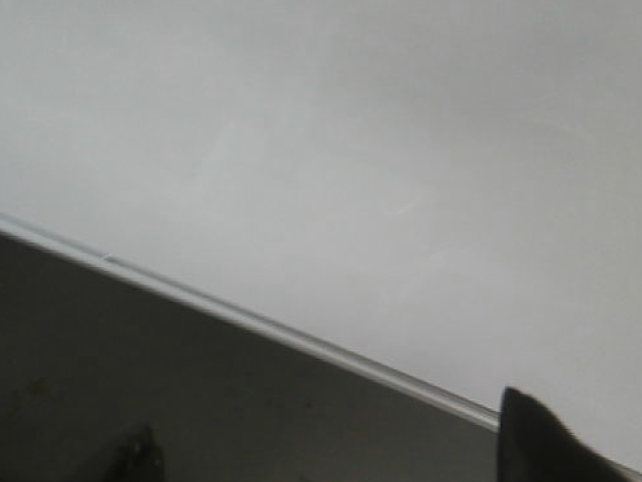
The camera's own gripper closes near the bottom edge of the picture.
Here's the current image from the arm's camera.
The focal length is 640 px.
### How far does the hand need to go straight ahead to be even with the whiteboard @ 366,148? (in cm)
24.8 centimeters

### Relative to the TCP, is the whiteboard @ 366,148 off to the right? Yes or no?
Yes

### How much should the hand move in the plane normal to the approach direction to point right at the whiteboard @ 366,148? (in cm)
1.9 centimeters right, then 2.2 centimeters up

